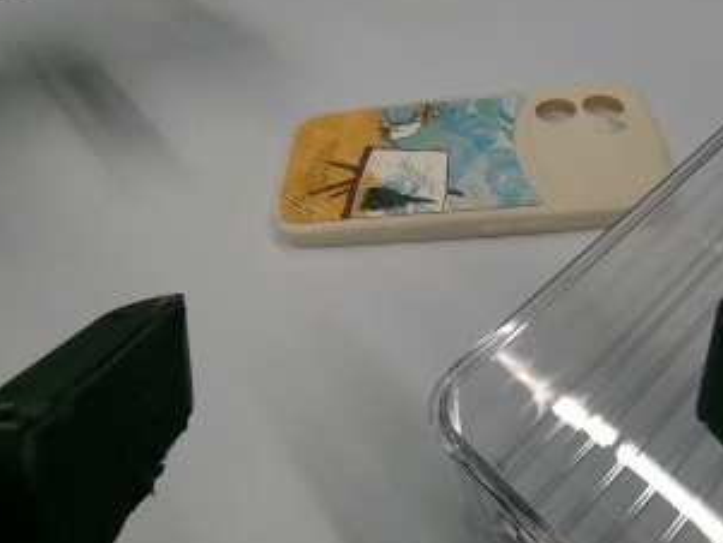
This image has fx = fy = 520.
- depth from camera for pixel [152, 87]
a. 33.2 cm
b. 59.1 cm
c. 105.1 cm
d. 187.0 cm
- a
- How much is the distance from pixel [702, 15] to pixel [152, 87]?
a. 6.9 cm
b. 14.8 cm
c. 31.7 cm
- c
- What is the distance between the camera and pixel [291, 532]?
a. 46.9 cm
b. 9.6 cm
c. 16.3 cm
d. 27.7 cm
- c
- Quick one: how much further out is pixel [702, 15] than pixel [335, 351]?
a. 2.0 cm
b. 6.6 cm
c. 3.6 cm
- b
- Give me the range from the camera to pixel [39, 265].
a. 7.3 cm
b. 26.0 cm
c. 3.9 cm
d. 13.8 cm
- b
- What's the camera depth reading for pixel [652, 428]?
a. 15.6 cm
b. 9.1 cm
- a
